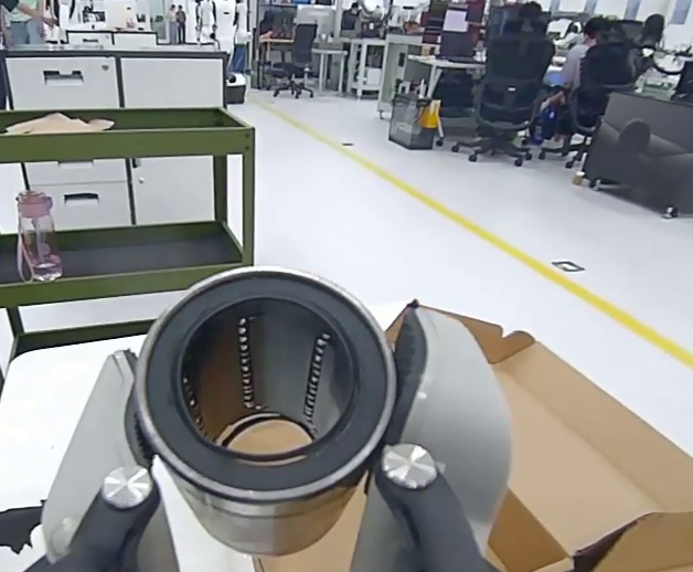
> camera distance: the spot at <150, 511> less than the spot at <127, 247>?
yes
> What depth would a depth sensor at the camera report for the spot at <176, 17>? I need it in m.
5.6
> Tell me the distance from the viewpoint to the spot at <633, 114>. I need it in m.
3.4
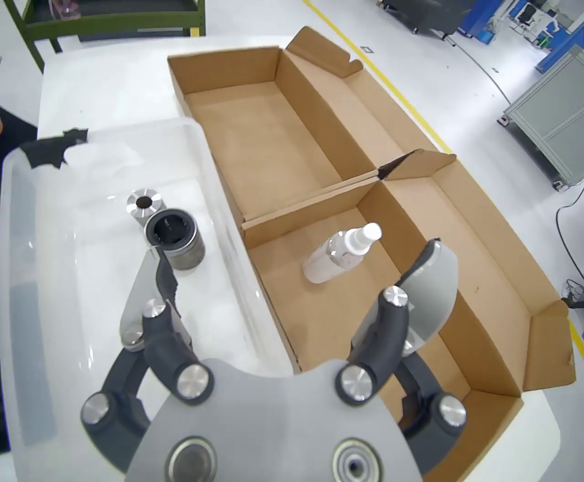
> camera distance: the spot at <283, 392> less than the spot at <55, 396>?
yes
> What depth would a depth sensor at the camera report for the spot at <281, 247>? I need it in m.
0.3
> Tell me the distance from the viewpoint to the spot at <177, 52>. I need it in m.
0.5
